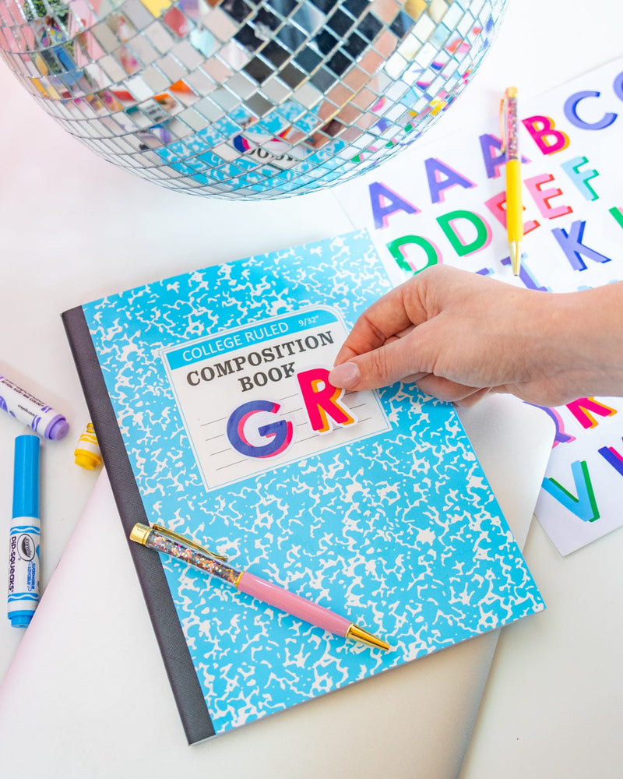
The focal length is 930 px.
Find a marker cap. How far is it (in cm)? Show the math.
Position in the image: (26, 477)
Edges: (26, 435), (26, 516)
Span in the image = 516 - 435 = 81 px
Actual span ≈ 4.4 cm
Depth = focal length * actual span / span in the image = 930 * 4.4 / 81 = 50.5 cm
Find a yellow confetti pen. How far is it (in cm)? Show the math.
Position in the image: (512, 178)
Edges: (509, 86), (515, 275)
Span in the image = sqrt((515 - 509)^2 + (275 - 86)^2) = 189 px
Actual span ≈ 11.4 cm
Depth = focal length * actual span / span in the image = 930 * 11.4 / 189 = 56.1 cm
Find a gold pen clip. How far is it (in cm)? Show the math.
Position in the image: (187, 542)
Edges: (152, 525), (226, 559)
Span in the image = sqrt((226 - 152)^2 + (559 - 525)^2) = 81 px
Actual span ≈ 4.1 cm
Depth = focal length * actual span / span in the image = 930 * 4.1 / 81 = 47.1 cm
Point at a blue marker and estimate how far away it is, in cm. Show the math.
Position in the image: (25, 534)
Edges: (22, 626), (28, 435)
Span in the image = sqrt((28 - 22)^2 + (626 - 435)^2) = 191 px
Actual span ≈ 10.2 cm
Depth = focal length * actual span / span in the image = 930 * 10.2 / 191 = 49.7 cm
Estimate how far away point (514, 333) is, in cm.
47.3
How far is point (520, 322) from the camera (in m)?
0.47
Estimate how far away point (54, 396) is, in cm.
52.9
